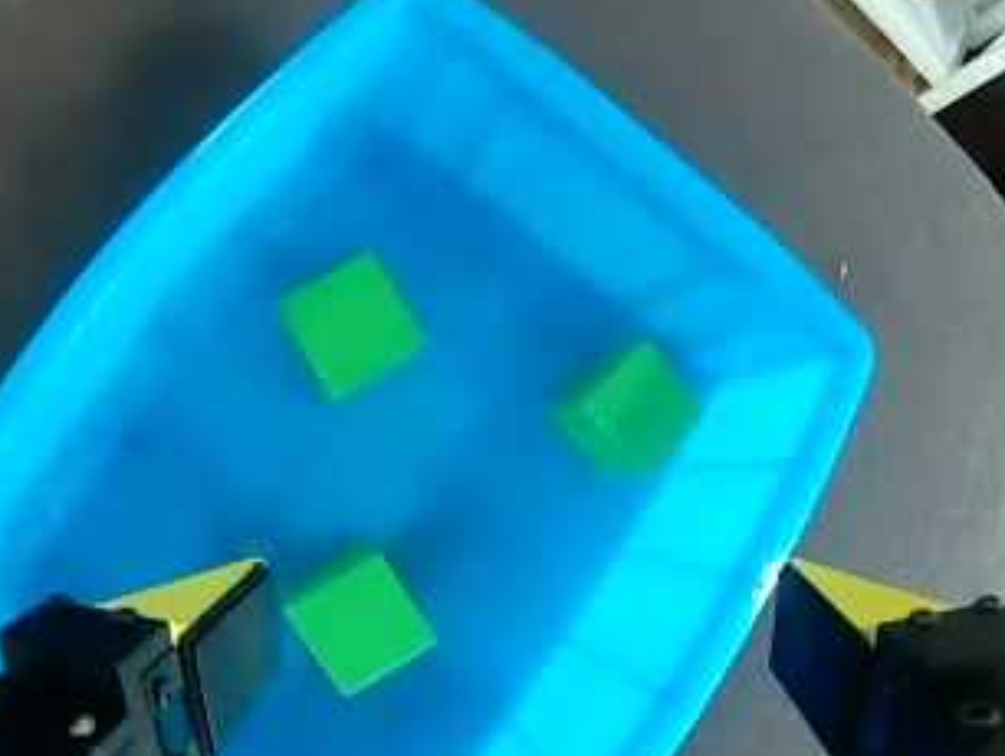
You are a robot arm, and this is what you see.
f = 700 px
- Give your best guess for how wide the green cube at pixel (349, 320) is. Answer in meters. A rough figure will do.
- 0.03 m
